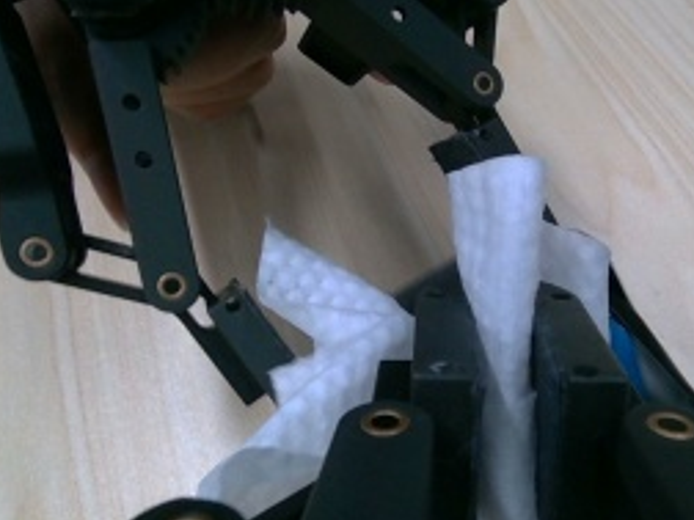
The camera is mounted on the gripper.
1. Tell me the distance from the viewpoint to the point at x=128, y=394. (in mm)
163 mm.
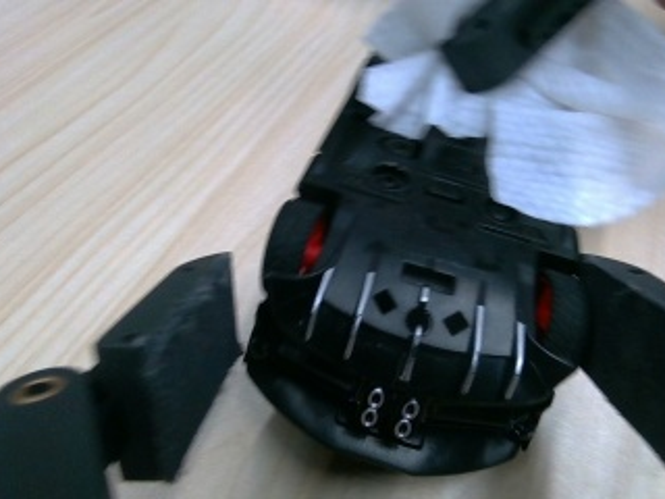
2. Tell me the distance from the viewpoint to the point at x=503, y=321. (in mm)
73 mm.
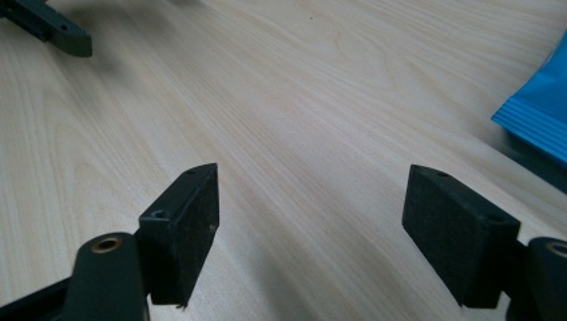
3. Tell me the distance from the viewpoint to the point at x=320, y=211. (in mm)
132 mm.
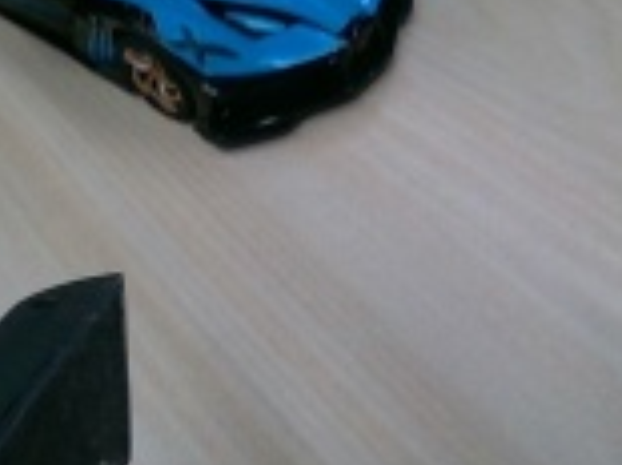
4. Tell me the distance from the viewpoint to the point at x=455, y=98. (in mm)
187 mm.
